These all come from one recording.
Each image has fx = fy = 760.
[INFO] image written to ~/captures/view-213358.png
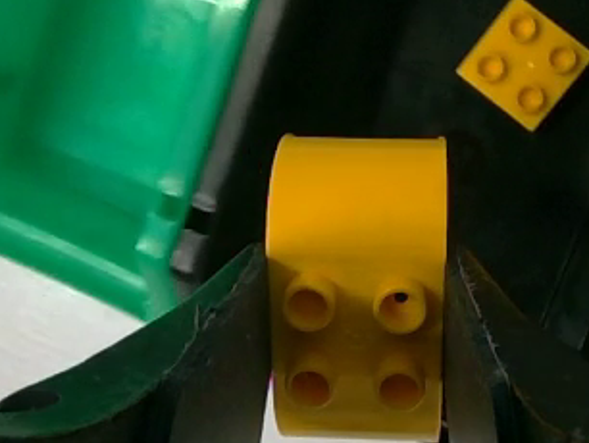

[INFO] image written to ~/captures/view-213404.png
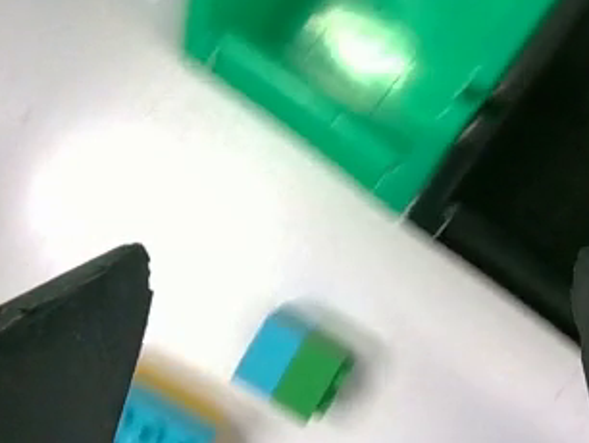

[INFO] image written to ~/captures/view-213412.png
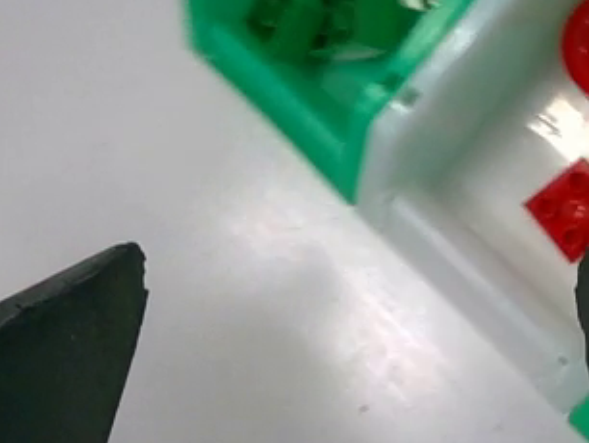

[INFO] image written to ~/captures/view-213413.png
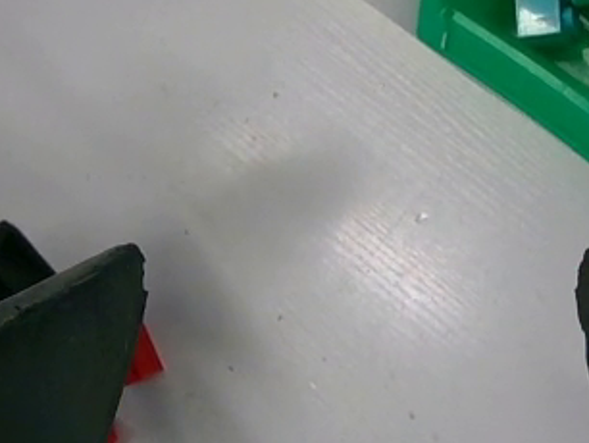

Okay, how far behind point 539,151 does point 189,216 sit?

~10.2 cm

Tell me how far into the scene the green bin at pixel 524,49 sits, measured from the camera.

~31.3 cm

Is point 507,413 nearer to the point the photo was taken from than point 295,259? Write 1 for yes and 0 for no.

1

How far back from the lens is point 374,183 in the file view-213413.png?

~39.0 cm

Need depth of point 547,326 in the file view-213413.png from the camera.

~34.7 cm

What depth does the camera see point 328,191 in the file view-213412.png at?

~36.9 cm

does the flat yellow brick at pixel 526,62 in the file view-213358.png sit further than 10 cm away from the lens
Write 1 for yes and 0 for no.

1

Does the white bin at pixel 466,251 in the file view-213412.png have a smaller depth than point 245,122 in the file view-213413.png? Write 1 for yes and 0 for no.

1

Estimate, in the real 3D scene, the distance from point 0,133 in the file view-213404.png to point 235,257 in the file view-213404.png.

~13.5 cm

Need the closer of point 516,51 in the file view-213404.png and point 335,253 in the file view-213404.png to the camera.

Point 516,51 in the file view-213404.png

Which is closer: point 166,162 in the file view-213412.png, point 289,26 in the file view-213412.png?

Point 289,26 in the file view-213412.png

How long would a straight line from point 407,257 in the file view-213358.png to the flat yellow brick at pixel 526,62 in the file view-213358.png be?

~12.9 cm

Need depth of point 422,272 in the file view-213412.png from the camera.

~31.8 cm

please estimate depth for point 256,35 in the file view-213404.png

~34.7 cm

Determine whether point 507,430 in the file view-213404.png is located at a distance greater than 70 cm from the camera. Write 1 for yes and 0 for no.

0

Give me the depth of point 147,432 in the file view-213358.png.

~7.3 cm

